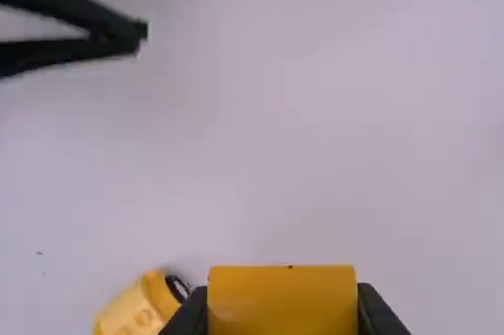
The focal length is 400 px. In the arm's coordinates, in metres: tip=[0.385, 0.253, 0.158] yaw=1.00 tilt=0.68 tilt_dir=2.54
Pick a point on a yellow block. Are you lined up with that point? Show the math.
Yellow block: at (282, 321)
Going straight down, the gripper lands at: (288, 308)
Offset right in the image ≈ -0.002 m
Offset up in the image ≈ -0.001 m
Image right, in the arm's axes = (cos(yaw), sin(yaw)) = (cos(1.00), sin(1.00)) = (0.540, 0.841)
Image up, in the arm's axes = (-sin(yaw), cos(yaw)) = (-0.841, 0.540)
Move = offset right × image right + offset up × image up = -0.002 × (0.540, 0.841) + (-0.001) × (-0.841, 0.540) = (0.000, -0.002) m
Target = tip + move = (0.385, 0.253) + (0.000, -0.002) = (0.385, 0.251) m
Length of the move = √(0.000² + (-0.002)²) = 0.002 m
Lined up (within 0.02 m)? 0.002 < 0.02, so yes
